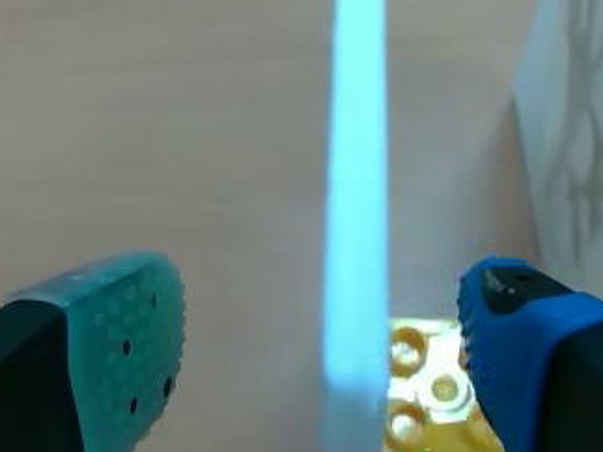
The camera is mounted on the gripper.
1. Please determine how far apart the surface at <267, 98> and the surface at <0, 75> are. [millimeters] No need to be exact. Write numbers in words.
Eighty-three millimetres.
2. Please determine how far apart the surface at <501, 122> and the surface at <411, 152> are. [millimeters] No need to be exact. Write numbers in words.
Thirty millimetres.
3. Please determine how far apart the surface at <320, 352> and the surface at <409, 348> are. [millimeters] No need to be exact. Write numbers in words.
Twenty-eight millimetres.
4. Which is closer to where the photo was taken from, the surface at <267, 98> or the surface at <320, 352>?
The surface at <320, 352>.
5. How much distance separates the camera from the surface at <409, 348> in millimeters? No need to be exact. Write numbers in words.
One hundred sixty-seven millimetres.
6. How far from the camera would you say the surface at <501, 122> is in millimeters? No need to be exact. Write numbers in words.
Two hundred eighteen millimetres.
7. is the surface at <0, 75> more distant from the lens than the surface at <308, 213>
Yes.
